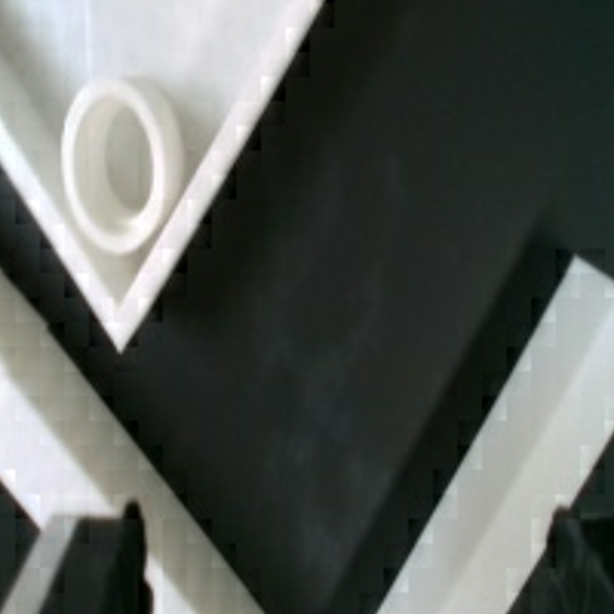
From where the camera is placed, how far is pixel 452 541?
0.189 metres

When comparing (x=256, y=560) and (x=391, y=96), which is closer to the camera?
(x=391, y=96)

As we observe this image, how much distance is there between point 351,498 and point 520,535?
6.5 centimetres

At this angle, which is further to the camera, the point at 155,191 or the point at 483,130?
the point at 483,130

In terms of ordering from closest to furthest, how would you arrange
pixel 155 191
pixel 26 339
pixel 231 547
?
pixel 155 191 < pixel 26 339 < pixel 231 547

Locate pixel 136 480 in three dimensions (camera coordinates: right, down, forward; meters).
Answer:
(-0.065, 0.037, 0.187)

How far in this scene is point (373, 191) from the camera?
0.613 feet

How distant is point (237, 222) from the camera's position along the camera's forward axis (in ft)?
0.613

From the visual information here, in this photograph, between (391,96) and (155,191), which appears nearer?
(155,191)

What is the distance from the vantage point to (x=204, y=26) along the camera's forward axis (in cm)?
17.4

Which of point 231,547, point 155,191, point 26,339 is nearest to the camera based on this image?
point 155,191

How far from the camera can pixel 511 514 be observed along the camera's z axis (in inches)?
7.06

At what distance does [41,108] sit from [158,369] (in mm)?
68

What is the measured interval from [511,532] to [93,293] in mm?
154

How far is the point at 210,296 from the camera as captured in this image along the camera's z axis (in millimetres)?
190

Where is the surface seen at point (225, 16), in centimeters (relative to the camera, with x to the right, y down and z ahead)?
(-2.9, -5.9, 17.4)

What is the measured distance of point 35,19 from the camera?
0.173 m

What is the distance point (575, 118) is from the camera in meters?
0.186

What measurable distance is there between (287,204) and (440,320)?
67 millimetres

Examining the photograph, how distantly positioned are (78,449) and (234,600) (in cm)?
6.8

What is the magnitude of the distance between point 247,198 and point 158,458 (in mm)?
70

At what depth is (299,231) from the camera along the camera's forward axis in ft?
0.617

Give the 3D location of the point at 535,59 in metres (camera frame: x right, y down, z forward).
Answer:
(0.087, -0.053, 0.182)
